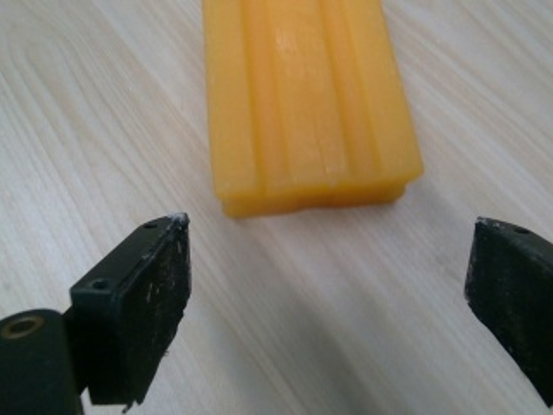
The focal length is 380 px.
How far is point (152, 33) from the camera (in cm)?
17.6
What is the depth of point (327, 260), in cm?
14.7
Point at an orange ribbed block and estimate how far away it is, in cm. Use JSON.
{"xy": [313, 140], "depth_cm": 12.9}
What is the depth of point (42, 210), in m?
0.149
